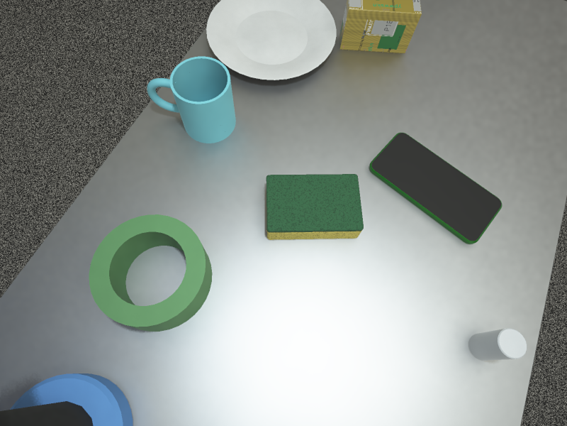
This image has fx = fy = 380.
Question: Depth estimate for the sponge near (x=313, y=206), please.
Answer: approx. 433 millimetres

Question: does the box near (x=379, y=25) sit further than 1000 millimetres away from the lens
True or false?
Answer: false

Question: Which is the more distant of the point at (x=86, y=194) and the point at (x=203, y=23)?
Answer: the point at (x=203, y=23)

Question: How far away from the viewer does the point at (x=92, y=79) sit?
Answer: approx. 1648 millimetres

